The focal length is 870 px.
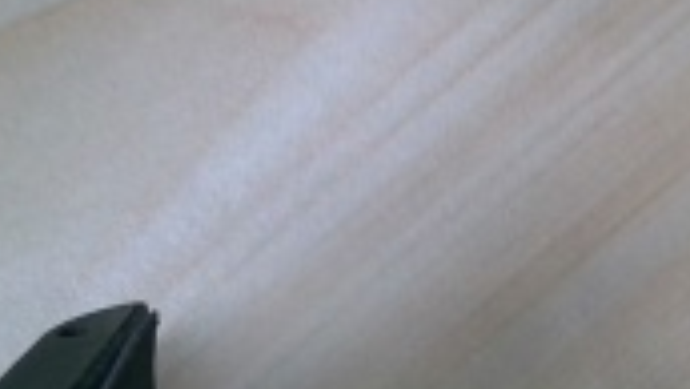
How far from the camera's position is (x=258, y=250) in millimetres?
117

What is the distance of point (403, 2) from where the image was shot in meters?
0.129

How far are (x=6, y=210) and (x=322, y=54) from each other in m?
0.048

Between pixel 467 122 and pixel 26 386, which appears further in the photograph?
pixel 467 122

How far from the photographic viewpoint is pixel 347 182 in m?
0.121

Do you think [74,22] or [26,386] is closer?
[26,386]

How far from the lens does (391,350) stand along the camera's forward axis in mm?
116

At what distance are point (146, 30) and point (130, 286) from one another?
0.116 ft

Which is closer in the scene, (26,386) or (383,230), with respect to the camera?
(26,386)

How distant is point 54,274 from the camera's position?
0.371 feet

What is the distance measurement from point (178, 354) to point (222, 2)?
49 mm

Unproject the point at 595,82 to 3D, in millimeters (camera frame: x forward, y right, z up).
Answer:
(130, 37, 16)

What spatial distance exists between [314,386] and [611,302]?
0.044 metres

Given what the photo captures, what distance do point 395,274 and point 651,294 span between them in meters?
0.037

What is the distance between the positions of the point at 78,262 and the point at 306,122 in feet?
0.118

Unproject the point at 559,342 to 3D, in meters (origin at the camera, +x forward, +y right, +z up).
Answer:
(0.120, 0.030, -0.021)

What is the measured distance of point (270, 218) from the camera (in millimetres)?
119

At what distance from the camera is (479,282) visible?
0.395 feet

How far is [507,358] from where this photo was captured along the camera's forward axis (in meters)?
0.118

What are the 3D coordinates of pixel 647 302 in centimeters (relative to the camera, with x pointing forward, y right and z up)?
(12.3, 4.3, -1.6)

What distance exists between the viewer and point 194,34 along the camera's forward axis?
124 mm
